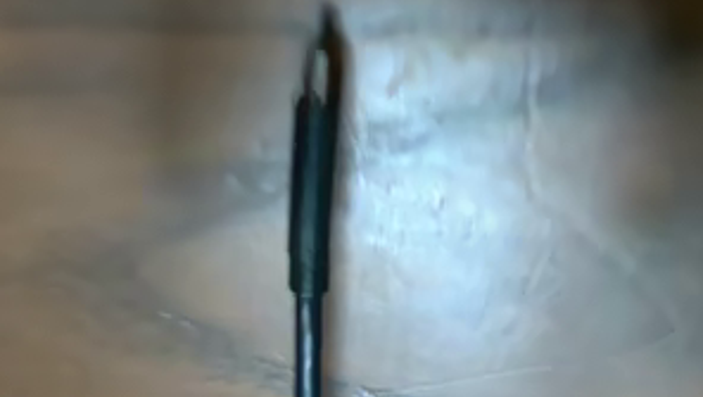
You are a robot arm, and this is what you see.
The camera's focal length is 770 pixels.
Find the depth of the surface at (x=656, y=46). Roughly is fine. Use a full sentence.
Along the camera's viewing axis, the surface at (x=656, y=46) is 10 centimeters out.
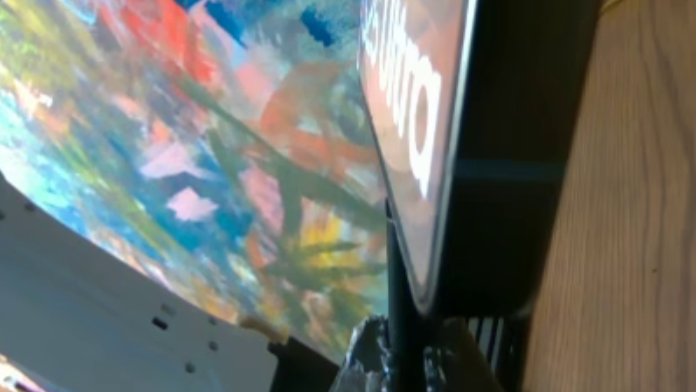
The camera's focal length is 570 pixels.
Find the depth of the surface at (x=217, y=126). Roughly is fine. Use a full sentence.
Along the camera's viewing axis, the surface at (x=217, y=126) is 106 centimeters out.
